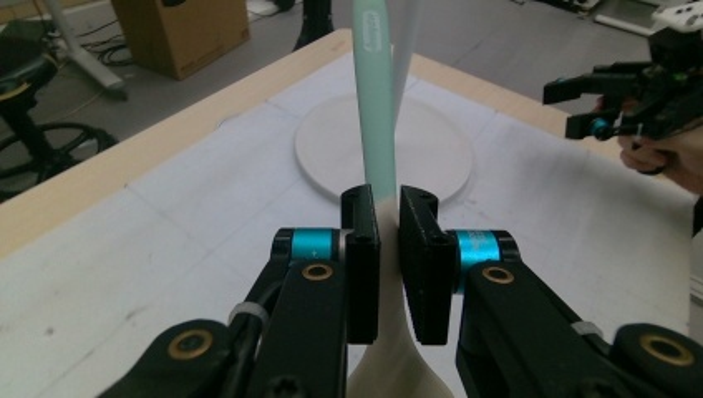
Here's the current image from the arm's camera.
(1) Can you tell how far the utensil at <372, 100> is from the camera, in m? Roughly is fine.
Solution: 0.11 m
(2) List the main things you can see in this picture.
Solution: There is a black gripper, a utensil with a green handle, a round white disc, a table with a white covering, a cardboard box, a black stool or chair, and a hand with another black device.
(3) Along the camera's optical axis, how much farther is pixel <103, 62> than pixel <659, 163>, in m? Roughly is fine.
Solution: 1.31 m
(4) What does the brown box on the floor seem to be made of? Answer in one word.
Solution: Cardboard
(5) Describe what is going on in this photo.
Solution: A black gripper with blue-green parts is holding an upright utensil with a green handle and a pale, wide end over a table with a white covering. A round white disc lies on the table behind it, and a hand with another black device is at the right. Past the table there is a grey floor with a cardboard box and part of a black stool or chair.
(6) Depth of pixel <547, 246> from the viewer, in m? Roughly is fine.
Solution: 0.36 m
